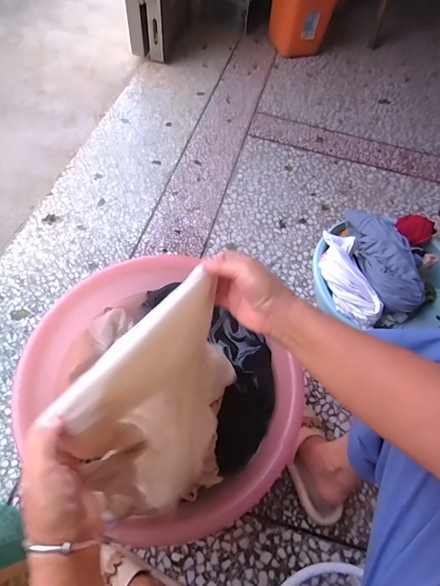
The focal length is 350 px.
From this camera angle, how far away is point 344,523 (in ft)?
2.226

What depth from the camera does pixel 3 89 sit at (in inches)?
48.68

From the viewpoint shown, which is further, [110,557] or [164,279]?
[164,279]

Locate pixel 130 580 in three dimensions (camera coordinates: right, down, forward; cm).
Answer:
(-14.6, 46.9, 56.8)

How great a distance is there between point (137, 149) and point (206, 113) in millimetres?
316

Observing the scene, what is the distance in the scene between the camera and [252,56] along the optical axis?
1482 mm

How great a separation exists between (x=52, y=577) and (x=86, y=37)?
1841 mm

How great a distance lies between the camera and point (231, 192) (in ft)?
3.535

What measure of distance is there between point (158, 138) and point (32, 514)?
1.138 m

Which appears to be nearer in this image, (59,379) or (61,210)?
(59,379)

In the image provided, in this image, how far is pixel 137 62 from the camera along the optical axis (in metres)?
1.373

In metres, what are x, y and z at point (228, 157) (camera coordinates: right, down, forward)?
(0.027, -0.451, 1.159)

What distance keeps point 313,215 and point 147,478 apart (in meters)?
0.848

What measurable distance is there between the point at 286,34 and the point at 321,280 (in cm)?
122.4

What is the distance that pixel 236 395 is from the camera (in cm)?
67.7

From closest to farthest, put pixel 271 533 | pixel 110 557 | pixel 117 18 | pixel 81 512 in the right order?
pixel 81 512 < pixel 110 557 < pixel 271 533 < pixel 117 18

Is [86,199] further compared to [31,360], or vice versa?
[86,199]

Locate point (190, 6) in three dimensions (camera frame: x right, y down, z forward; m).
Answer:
(-0.125, -1.205, 1.462)

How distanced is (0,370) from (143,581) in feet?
1.636

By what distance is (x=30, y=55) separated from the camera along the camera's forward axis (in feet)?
4.514

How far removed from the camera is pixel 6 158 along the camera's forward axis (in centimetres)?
108.7

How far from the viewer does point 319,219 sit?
1.050 m

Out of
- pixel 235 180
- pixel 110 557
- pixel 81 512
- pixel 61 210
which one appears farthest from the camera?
pixel 235 180
